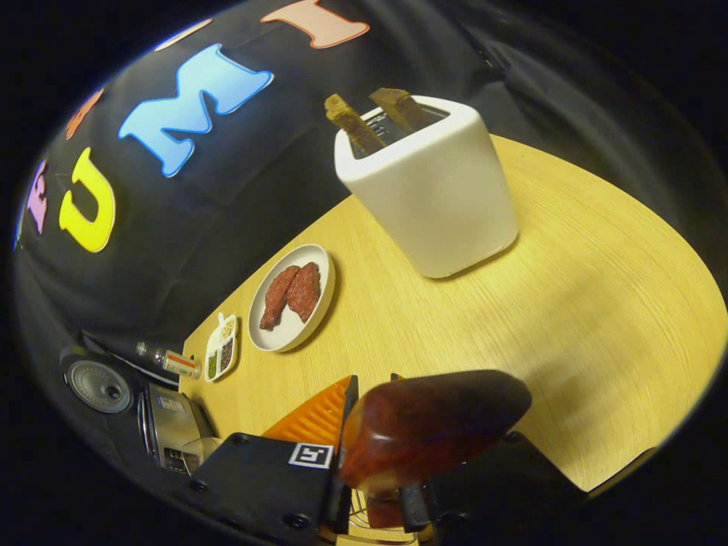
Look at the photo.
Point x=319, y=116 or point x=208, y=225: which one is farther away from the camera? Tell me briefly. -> Point x=208, y=225 is farther.
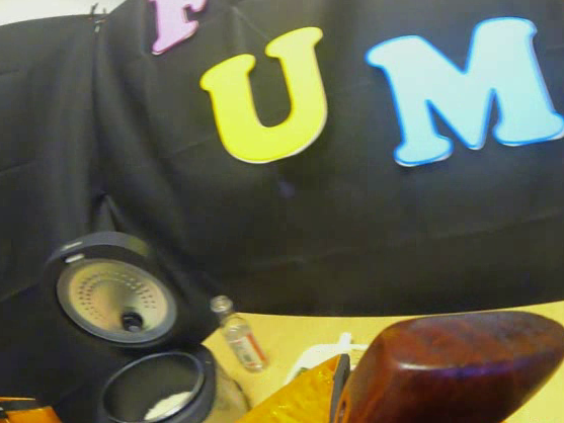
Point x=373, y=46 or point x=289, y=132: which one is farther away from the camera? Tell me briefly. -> Point x=289, y=132 is farther.
